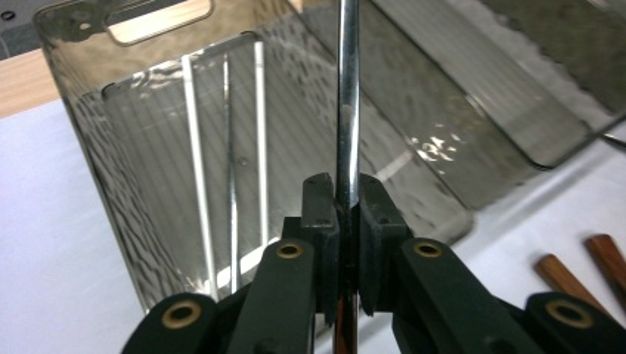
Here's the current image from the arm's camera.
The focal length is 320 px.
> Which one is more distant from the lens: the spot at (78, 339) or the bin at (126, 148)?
bin at (126, 148)
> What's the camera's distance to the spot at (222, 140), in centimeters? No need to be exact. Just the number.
26
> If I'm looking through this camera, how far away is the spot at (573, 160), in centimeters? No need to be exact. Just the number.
27
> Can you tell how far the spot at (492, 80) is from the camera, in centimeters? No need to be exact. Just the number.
30
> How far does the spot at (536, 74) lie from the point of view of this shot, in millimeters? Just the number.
297
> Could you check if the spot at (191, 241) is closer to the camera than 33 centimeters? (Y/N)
Y
